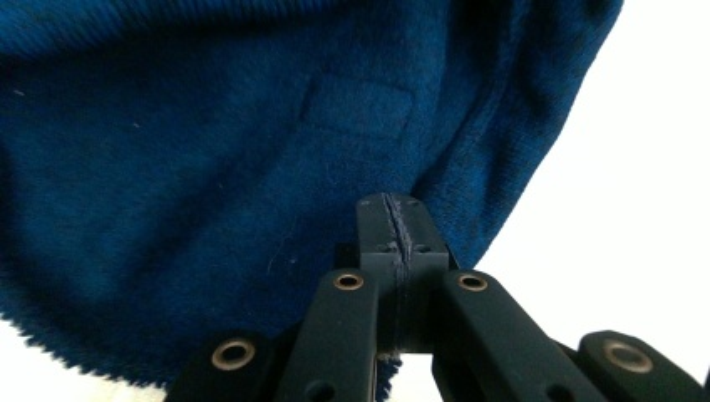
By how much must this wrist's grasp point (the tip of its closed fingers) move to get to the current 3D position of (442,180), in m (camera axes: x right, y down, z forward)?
(0.023, -0.015, 0.020)

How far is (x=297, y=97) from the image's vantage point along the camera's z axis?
0.462 ft

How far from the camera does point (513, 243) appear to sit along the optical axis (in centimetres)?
14.0

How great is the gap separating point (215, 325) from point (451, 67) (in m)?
0.14

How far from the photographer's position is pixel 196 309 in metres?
0.12

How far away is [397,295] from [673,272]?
141 mm

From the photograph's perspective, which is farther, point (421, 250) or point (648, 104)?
point (648, 104)

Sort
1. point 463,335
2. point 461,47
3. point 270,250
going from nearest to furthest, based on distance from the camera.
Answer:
point 463,335, point 270,250, point 461,47

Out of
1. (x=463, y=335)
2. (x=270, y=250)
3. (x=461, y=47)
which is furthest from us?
(x=461, y=47)

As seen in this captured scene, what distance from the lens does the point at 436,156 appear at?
0.476 ft

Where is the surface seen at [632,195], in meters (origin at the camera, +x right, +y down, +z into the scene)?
(0.116, -0.003, 0.150)

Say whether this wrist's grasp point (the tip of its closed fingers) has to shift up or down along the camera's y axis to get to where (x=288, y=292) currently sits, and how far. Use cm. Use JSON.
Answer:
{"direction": "down", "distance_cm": 2.6}

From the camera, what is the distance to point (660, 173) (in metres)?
0.15

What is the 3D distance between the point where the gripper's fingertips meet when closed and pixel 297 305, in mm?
46

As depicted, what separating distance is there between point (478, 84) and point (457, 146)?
0.03 metres

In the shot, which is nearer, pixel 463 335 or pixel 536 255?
pixel 463 335

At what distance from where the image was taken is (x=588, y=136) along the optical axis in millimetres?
150

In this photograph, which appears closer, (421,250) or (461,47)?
(421,250)

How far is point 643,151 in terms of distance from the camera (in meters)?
0.15

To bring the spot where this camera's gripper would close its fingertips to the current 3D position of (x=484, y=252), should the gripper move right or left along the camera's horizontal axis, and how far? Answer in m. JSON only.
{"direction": "right", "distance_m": 0.035}

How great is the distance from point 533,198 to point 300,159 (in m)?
0.09

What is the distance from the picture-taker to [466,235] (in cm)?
12.6

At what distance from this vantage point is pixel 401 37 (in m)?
0.14

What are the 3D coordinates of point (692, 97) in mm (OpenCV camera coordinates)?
(149, -46, 160)

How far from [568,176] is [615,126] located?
0.03 meters

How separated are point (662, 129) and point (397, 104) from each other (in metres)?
0.12

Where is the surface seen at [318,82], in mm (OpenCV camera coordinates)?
(-14, -46, 142)
